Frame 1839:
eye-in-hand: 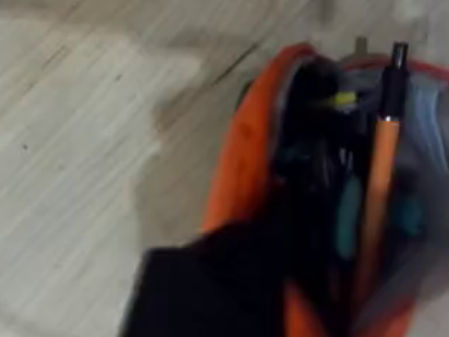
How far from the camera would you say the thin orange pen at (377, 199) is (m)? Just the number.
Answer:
0.231
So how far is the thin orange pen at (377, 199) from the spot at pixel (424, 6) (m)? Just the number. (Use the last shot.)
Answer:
0.117
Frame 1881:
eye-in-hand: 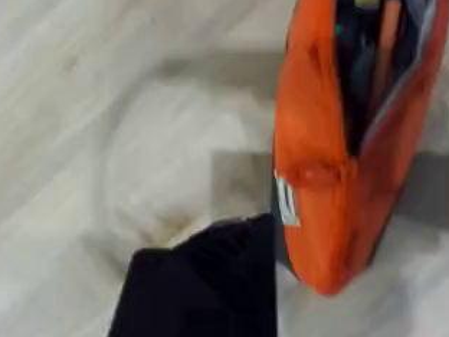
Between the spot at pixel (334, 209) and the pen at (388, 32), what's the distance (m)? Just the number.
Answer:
0.122
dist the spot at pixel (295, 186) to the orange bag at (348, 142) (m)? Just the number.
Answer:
0.052
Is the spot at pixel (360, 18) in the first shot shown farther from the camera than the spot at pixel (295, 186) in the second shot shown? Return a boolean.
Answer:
False
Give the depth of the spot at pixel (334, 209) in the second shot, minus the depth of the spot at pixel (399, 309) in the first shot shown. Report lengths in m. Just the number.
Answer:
0.082
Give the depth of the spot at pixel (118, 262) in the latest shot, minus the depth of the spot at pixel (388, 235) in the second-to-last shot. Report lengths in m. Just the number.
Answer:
0.167
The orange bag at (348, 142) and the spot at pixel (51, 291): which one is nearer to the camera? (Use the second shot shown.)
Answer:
orange bag at (348, 142)
